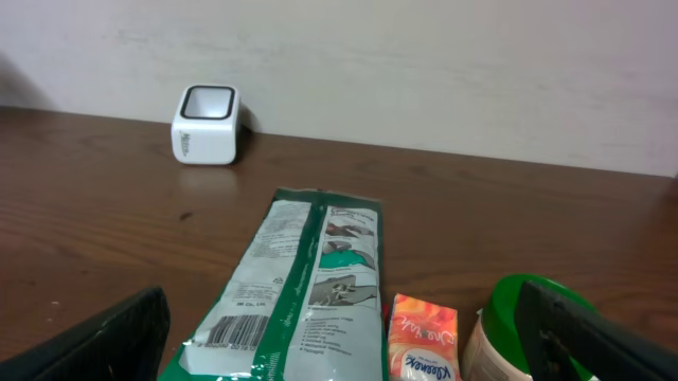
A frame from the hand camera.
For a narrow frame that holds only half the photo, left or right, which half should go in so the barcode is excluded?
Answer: right
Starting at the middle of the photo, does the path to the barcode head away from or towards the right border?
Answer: away from
